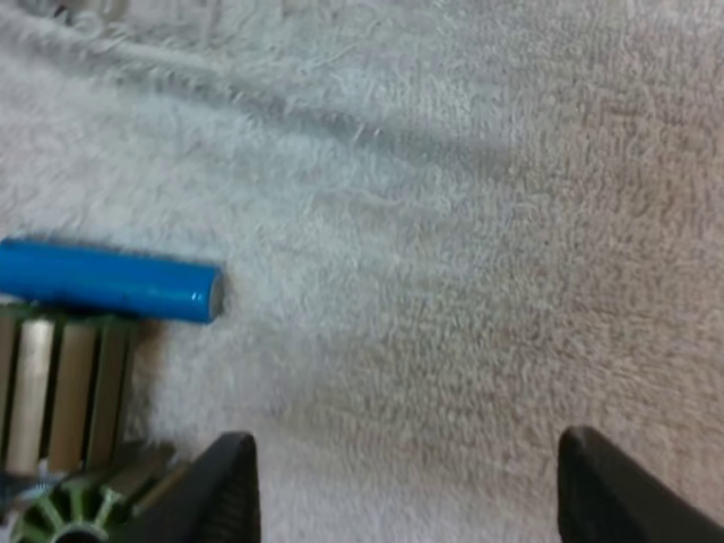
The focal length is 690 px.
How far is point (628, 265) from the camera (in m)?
0.211
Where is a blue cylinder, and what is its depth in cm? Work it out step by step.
Pixel: (108, 282)
Edge pixels: (106, 308), (114, 250)
Size in the image = √((114 − 106)² + (308 − 250)²) = 59 px
Real size ≈ 1.8 cm
Depth = focal length × real size ÷ size in the image = 690 × 1.8 ÷ 59 = 21.1 cm
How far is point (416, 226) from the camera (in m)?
0.213
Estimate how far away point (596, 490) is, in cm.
9.5
